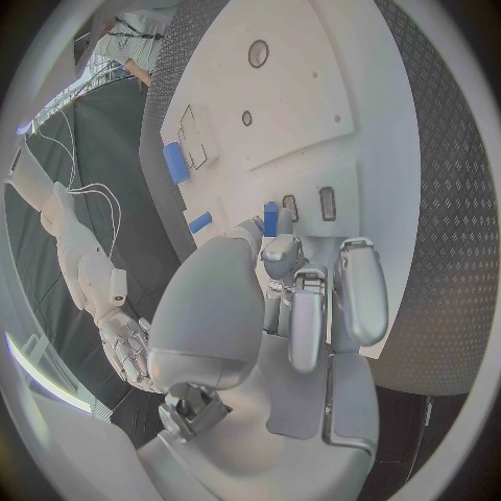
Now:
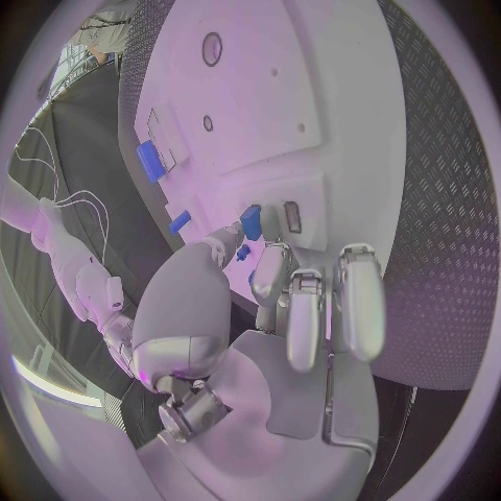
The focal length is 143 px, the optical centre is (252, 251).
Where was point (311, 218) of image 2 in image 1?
[345, 204]
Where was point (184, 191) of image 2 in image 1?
[207, 193]
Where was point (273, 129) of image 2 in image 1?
[312, 121]
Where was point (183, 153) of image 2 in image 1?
[214, 151]
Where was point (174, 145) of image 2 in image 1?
[206, 141]
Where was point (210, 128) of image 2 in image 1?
[248, 123]
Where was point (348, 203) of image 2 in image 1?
[377, 186]
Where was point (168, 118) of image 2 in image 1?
[203, 115]
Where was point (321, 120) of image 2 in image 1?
[352, 114]
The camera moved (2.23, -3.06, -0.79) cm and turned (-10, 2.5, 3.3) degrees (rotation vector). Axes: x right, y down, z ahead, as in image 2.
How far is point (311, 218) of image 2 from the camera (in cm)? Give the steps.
In image 1: (345, 204)
Lens distortion: too large to triangulate
Estimated depth ~ 10.0 cm
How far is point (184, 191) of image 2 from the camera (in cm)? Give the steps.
In image 1: (207, 193)
Lens distortion: too large to triangulate
Estimated depth ~ 21.2 cm
